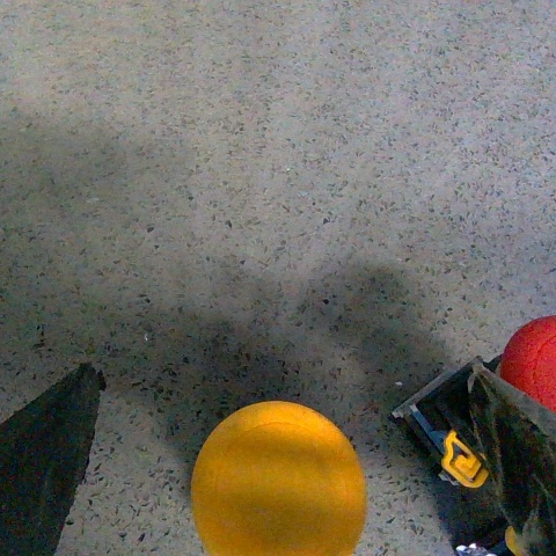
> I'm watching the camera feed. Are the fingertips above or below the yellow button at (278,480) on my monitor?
above
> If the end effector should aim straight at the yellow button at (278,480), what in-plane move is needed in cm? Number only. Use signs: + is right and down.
[-0.1, 1.1]
